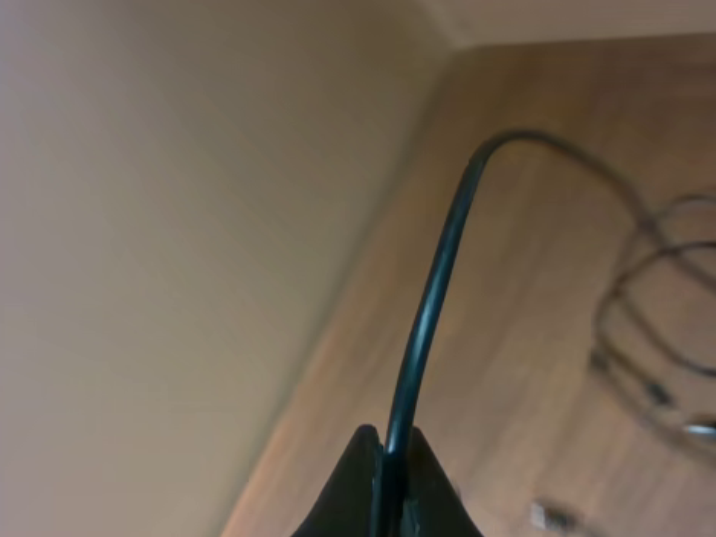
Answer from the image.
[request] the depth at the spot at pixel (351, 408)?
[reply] The spot at pixel (351, 408) sits about 58.5 cm away.
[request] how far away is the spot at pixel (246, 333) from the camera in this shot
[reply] About 60.9 cm.
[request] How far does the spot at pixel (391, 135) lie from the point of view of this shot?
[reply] Around 65.1 cm.
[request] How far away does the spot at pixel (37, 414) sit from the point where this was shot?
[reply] 49.4 cm, roughly.
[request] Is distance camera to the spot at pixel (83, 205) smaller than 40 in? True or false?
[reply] true
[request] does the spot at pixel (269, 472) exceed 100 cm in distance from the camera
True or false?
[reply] false
